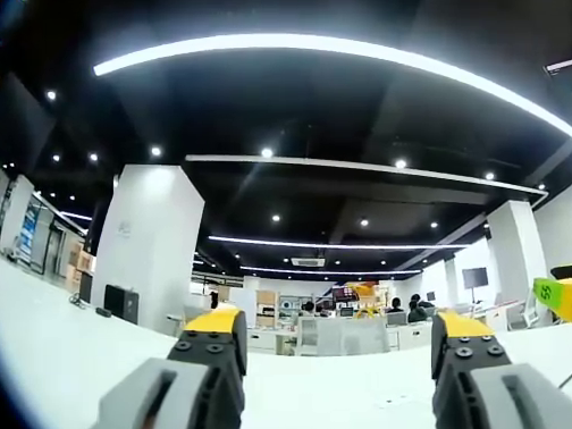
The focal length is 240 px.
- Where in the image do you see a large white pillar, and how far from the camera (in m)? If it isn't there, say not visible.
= (148, 244), 2.48 m
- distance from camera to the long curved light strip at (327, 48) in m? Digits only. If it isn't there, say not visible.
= 1.36
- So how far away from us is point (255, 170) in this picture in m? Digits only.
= 3.62
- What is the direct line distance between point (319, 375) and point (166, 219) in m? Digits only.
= 2.67
